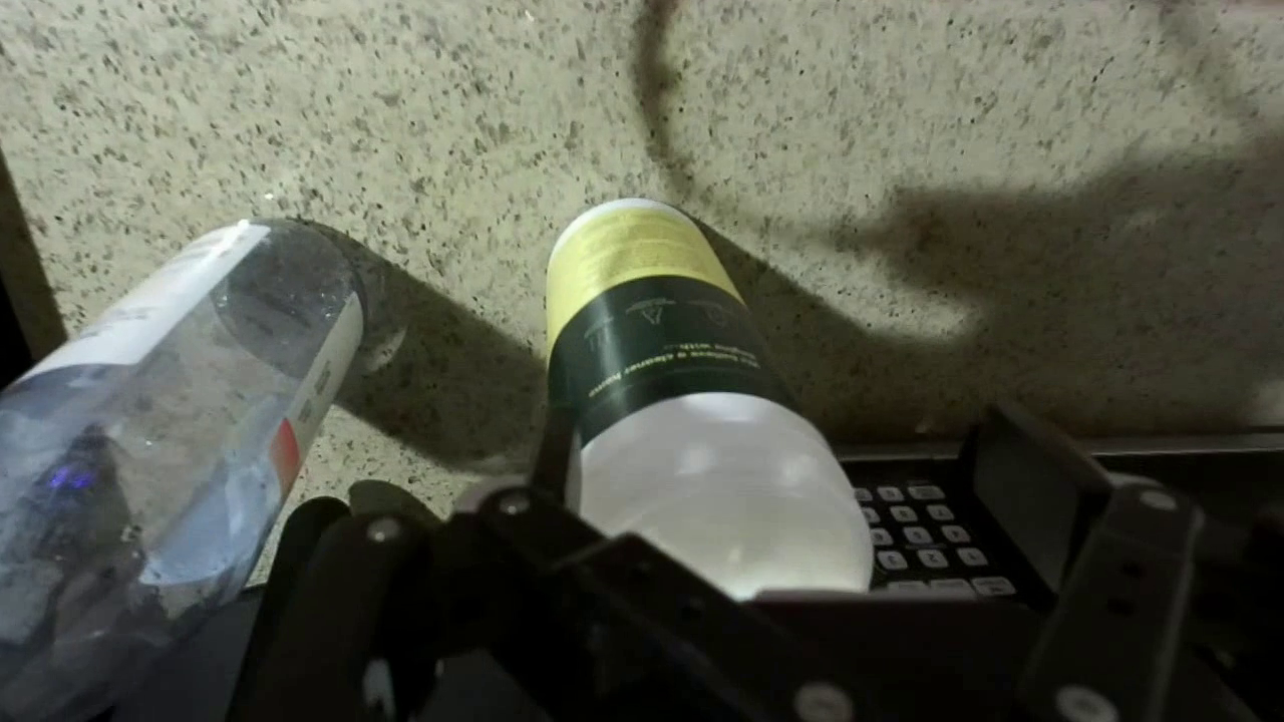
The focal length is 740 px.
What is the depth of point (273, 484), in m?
0.227
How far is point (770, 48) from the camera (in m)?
0.330
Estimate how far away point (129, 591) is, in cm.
17.3
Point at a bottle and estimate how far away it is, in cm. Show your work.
Position in the image: (163, 417)
Edge pixels: (54, 352), (249, 572)
Span in the image = sqrt((249 - 54)^2 + (572 - 352)^2) = 294 px
Actual span ≈ 8.0 cm
Distance from the camera = focal length * actual span / span in the image = 740 * 8.0 / 294 = 20.1 cm
